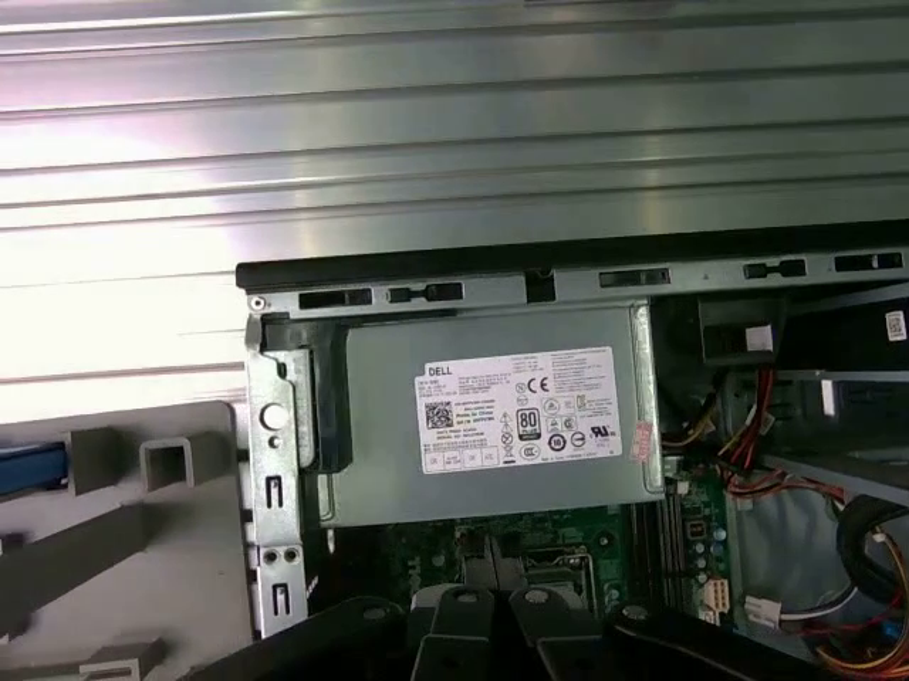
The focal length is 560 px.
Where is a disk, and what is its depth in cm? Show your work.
Position in the image: (29, 466)
Edge pixels: (29, 446), (36, 490)
Size in the image = sqrt((36 - 29)^2 + (490 - 446)^2) = 45 px
Real size: about 2.4 cm
Distance = focal length * real size / size in the image = 560 * 2.4 / 45 = 29.9 cm
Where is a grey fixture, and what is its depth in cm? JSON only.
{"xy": [186, 569], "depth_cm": 36.0}
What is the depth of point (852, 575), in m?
0.324
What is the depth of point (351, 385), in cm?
21.6
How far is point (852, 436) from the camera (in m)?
0.358
